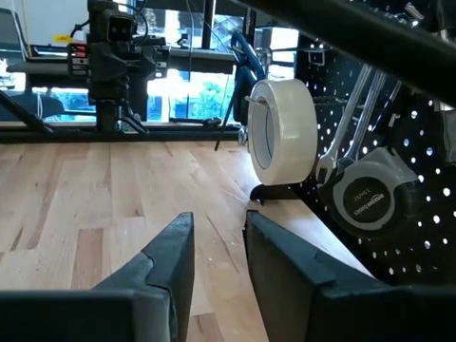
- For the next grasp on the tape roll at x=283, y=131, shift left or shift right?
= right
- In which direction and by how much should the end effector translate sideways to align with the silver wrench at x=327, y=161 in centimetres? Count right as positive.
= +11.3
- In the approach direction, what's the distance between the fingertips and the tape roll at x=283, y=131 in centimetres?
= 19.5
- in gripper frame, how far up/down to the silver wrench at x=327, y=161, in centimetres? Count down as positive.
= +3.6
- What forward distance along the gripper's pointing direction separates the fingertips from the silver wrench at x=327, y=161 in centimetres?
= 17.6
